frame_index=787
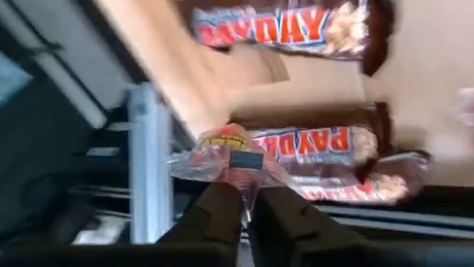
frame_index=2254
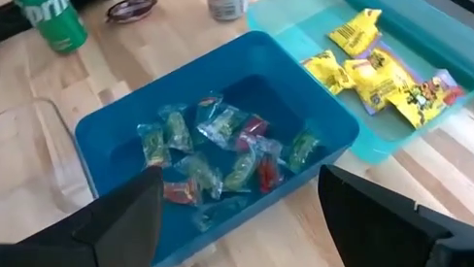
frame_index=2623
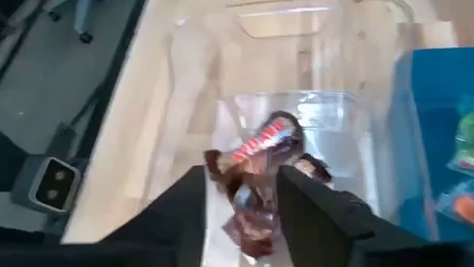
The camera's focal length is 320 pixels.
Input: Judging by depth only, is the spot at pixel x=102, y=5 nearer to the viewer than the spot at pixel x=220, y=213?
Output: No.
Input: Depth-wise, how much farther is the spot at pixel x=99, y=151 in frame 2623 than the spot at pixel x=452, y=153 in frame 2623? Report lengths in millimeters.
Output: 73 mm.
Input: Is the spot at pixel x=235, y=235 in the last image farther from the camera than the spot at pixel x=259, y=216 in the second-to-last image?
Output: No.
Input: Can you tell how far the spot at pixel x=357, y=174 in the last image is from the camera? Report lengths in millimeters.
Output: 271 mm.
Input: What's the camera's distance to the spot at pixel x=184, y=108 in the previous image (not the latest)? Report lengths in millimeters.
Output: 407 mm.
